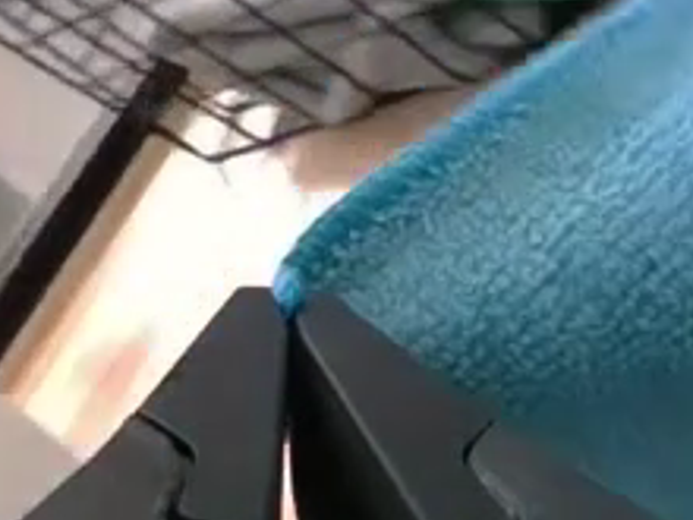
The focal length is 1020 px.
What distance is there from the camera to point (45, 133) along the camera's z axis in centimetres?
285.6

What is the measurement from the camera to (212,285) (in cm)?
34.5

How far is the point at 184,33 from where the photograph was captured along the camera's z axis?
35.7 centimetres

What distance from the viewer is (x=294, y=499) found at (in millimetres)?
96

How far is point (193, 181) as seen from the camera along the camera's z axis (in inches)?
15.55

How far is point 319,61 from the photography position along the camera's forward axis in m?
0.333

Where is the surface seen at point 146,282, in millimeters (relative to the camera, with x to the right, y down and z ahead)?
(-74, 8, 373)

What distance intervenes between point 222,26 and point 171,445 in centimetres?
29.1

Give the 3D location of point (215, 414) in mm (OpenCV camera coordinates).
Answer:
(-10, 11, 74)

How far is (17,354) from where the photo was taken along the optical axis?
1.319 feet

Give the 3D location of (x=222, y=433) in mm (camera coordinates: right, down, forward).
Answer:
(-9, 12, 72)

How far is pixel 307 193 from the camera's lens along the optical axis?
34.1 centimetres

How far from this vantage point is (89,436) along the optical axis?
339 millimetres
